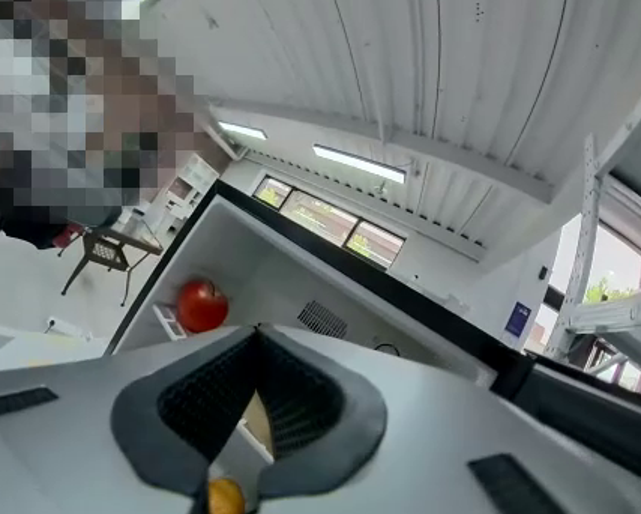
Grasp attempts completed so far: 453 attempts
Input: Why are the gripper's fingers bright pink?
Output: They aren't pink; the gripper's fingers are dark grey and black.
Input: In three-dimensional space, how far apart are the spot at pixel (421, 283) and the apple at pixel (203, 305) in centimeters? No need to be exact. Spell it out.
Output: Three hundred eighty-two centimetres
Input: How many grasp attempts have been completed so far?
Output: 453 attempts
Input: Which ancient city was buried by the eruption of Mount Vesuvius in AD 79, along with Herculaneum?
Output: The Roman city of Pompeii was buried by that eruption.
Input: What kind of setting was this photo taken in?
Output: It was taken indoors, in a bright room with a white corrugated ceiling and strip lights.
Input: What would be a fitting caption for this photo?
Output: A tilted gripper's-eye view of a round red fruit in a white, black-rimmed compartment.
